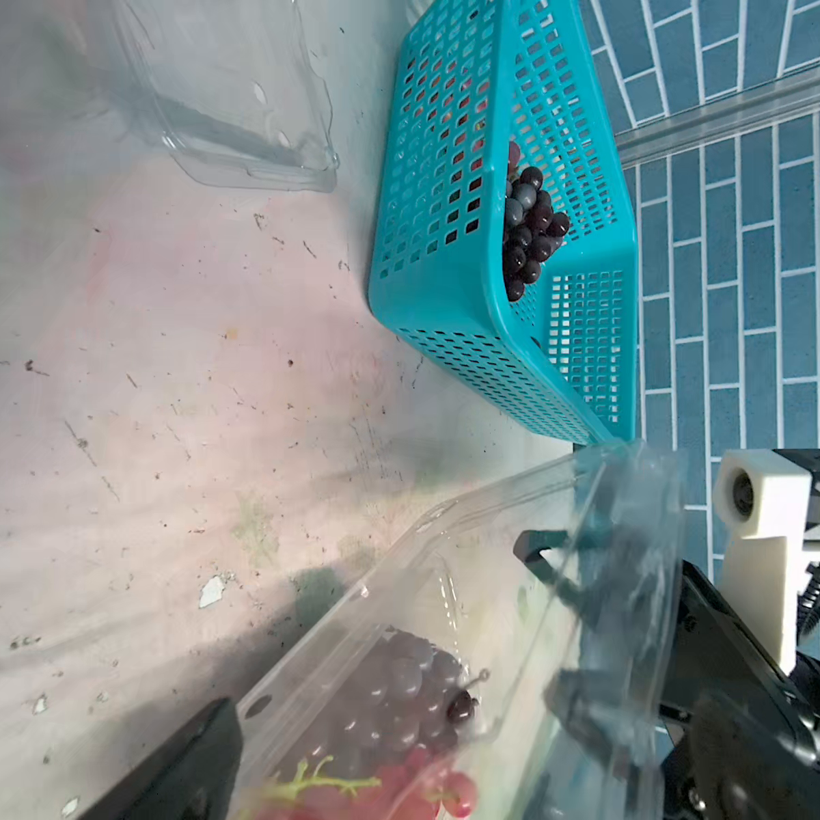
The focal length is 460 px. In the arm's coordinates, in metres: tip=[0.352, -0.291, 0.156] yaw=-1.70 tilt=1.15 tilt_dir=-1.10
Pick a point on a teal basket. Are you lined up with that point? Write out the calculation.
Teal basket: pixel (496, 63)
Spot straight below the gripper: (112, 606)
Gap right in the picture ≈ 0.096 m
Gap up in the picture ≈ 0.220 m
Picture right, in the arm's axes = (cos(yaw), sin(yaw)) = (cos(-1.70), sin(-1.70)) = (-0.129, -0.992)
Picture up, in the arm's axes = (-sin(yaw), cos(yaw)) = (0.992, -0.129)
Move = gap right × picture right + gap up × picture up = 0.096 × (-0.129, -0.992) + 0.220 × (0.992, -0.129) = (0.206, -0.124) m
New position = tip + move = (0.352, -0.291) + (0.206, -0.124) = (0.558, -0.415) m
Length of the move = √(0.206² + (-0.124)²) = 0.240 m
Lined up (within 0.02 m)? 0.240 ≥ 0.02, so no
